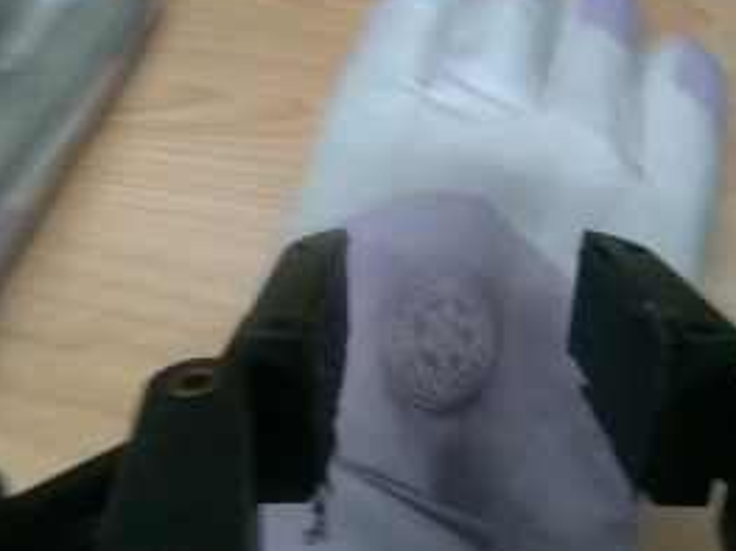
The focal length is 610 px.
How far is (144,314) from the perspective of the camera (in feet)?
0.61

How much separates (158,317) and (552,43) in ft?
0.45

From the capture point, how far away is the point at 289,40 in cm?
22.2

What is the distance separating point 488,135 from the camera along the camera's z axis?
14.4 centimetres

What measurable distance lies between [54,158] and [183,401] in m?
0.16

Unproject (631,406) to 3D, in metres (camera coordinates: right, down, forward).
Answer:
(0.032, 0.016, 0.074)

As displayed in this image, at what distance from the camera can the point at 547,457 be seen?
0.11m

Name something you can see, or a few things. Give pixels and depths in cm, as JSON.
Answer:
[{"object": "round emblem", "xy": [443, 337], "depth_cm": 11.5}]

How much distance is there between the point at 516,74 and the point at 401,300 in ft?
0.23

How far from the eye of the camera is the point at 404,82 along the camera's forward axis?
16.0 centimetres

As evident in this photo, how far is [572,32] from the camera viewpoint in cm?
16.2

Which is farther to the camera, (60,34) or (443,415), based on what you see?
(60,34)

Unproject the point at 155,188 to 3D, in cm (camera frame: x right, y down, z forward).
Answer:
(-6.9, -2.9, 20.2)

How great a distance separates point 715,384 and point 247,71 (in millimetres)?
192

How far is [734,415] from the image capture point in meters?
0.07

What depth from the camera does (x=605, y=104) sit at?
14.7 centimetres

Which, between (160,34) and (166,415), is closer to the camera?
(166,415)

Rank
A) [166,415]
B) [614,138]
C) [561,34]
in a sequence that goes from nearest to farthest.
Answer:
[166,415]
[614,138]
[561,34]
